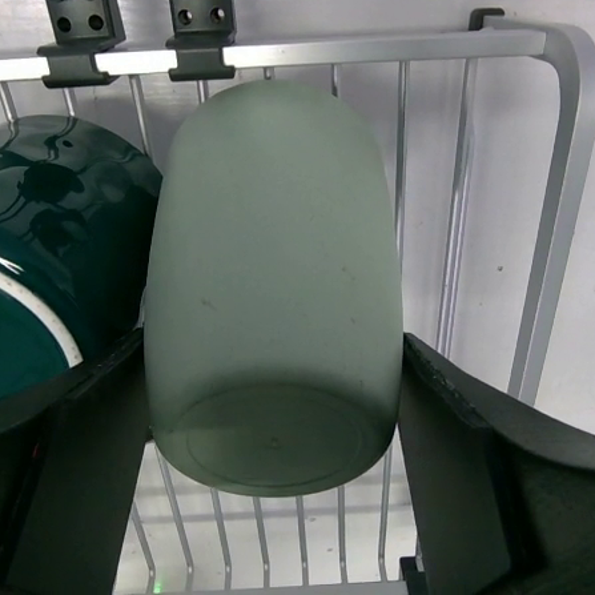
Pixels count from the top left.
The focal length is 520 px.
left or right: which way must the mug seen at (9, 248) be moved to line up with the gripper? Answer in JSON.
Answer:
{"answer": "right"}
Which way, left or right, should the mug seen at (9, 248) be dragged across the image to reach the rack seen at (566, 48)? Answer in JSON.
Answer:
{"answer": "right"}
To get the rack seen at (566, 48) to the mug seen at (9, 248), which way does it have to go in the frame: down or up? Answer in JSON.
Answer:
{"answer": "down"}
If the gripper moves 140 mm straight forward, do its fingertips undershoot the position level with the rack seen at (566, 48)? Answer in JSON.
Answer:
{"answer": false}
